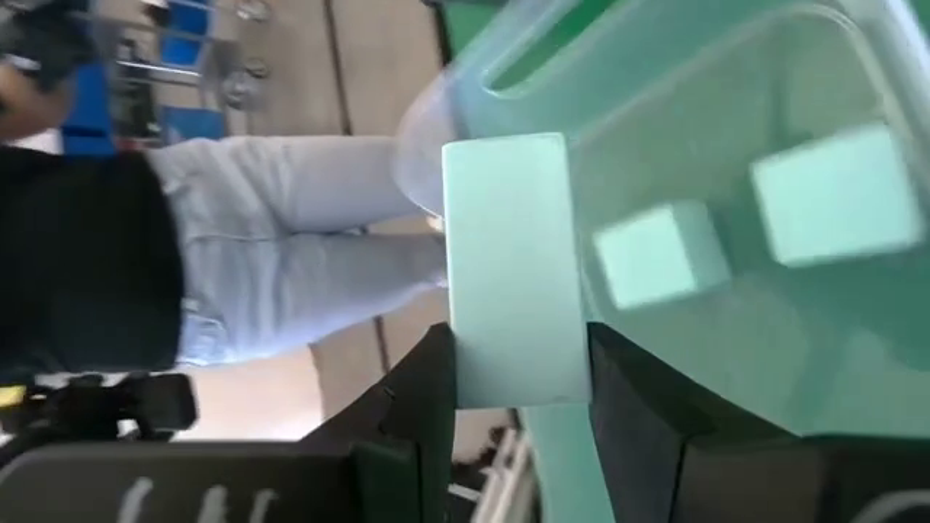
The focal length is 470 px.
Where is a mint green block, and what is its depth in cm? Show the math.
Location: (515, 284)
Edge pixels: (502, 139), (525, 405)
Apparent size = √((525 − 502)² + (405 − 139)²) = 267 px
True size ≈ 5.6 cm
Depth = focal length × true size ÷ apparent size = 470 × 5.6 ÷ 267 = 9.9 cm
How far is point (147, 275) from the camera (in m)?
0.534
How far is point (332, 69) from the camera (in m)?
2.117
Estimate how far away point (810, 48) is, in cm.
13.8
